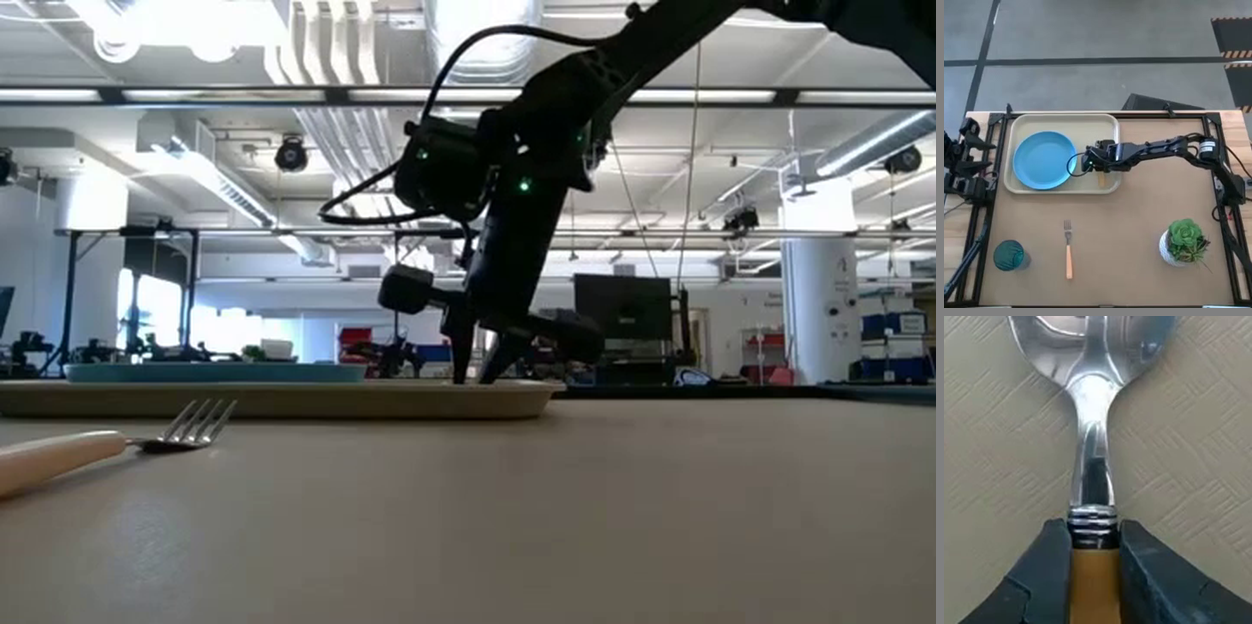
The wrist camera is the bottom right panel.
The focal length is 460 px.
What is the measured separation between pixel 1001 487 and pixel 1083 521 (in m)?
0.033

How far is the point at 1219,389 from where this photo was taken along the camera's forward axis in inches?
4.40

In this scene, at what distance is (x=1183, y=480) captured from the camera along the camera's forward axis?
0.113m

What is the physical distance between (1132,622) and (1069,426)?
0.050 meters

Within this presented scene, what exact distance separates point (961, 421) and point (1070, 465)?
0.108 feet

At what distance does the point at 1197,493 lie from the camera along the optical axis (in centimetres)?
11.2

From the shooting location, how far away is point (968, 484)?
0.397ft

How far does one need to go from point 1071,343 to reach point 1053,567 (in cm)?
4.7

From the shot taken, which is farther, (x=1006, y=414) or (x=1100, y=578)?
(x=1006, y=414)

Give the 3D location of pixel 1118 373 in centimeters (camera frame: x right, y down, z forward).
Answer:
(0.4, -2.1, 9.9)

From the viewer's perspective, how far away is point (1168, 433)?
0.113 m

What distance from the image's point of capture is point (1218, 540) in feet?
0.363

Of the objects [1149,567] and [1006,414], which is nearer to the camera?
[1149,567]

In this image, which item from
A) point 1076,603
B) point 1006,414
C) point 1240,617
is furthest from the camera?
point 1006,414

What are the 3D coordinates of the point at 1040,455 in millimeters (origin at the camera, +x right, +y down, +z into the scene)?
(-15, -4, 117)

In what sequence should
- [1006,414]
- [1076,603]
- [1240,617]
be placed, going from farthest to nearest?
1. [1006,414]
2. [1076,603]
3. [1240,617]

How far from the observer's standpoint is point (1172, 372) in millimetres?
113

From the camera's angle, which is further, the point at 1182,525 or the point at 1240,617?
the point at 1182,525

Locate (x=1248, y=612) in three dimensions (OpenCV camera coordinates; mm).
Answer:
(22, 20, 68)

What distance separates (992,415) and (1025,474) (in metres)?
0.018

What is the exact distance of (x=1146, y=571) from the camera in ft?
0.268

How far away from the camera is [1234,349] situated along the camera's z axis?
0.112 metres

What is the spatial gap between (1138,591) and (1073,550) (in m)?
0.018
